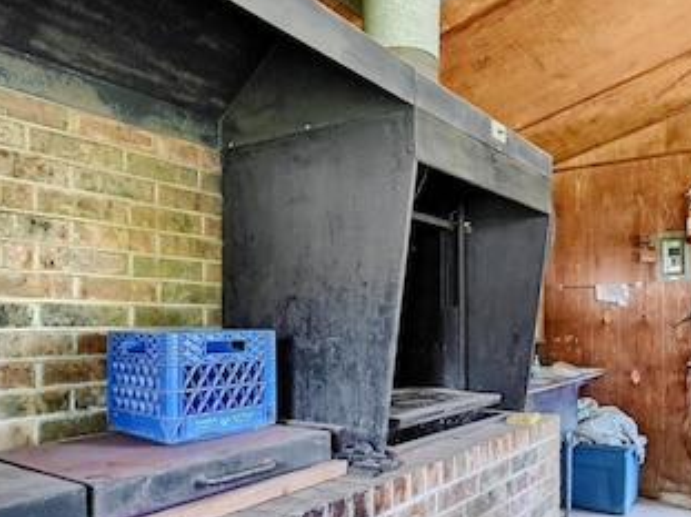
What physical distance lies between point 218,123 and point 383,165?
603 millimetres

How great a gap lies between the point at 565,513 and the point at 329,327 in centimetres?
284

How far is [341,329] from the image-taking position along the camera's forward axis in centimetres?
159

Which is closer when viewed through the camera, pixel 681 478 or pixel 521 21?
pixel 521 21

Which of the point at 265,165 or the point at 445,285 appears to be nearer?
the point at 265,165

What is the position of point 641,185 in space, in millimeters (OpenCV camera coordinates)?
(2158, -530, 4113)

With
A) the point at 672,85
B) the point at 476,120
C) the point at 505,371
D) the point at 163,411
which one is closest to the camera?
the point at 163,411

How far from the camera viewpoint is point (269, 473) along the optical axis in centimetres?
130

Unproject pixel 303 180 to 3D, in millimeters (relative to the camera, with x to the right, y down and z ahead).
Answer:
(-102, -204, 1706)

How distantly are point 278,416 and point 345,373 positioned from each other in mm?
271

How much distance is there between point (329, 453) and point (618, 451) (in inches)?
110

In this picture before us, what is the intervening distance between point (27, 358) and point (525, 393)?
1.72 m

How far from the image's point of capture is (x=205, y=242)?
1849mm

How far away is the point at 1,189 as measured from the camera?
144 centimetres

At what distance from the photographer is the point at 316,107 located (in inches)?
66.6

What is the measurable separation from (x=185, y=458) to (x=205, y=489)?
7 centimetres

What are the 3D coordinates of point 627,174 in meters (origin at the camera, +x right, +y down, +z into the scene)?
(2.09, -0.62, 4.19)

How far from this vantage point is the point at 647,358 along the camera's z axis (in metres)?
3.94

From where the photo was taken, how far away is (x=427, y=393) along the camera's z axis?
221 centimetres

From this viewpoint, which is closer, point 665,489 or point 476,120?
point 476,120

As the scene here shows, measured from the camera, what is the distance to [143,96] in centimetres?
171

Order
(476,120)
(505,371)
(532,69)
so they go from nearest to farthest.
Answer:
(476,120) < (505,371) < (532,69)

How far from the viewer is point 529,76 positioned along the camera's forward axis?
301cm
